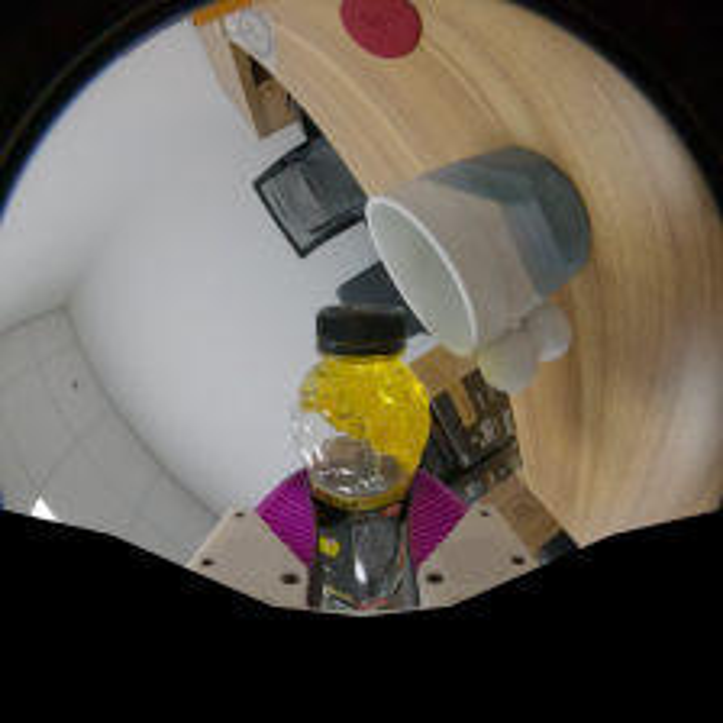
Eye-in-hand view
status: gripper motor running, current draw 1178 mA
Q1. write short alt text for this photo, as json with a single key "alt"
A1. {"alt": "fisheye view of a gripper holding a drink bottle near a mug on a wooden table"}

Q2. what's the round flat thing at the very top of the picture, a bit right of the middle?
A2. a red disc, maybe a coaster

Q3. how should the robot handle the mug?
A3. grip it gently and keep it clear of the bottle so it doesn't get knocked over.

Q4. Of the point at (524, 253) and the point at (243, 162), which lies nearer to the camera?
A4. the point at (524, 253)

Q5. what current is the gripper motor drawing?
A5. 1178 mA

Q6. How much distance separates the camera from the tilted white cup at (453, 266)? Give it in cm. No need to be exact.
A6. ~9 centimeters

